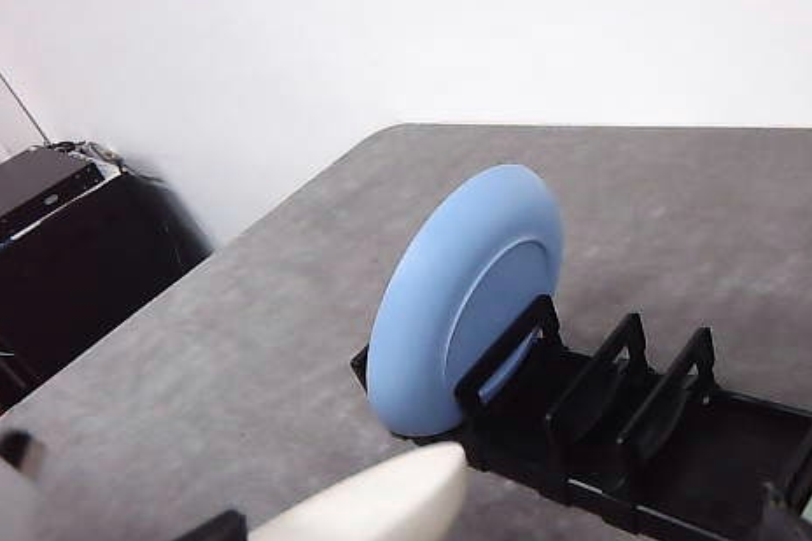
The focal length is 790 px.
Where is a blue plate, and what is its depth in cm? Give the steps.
Pixel: (483, 254)
Endpoints: (377, 413), (542, 183)
Span in the image = sqrt((542 - 377)**2 + (413 - 183)**2) = 283 px
Actual span ~ 18.4 cm
Depth = focal length * actual span / span in the image = 790 * 18.4 / 283 = 51.4 cm
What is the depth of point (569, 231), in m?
0.77
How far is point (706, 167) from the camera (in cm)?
77.6
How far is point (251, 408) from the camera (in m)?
0.71
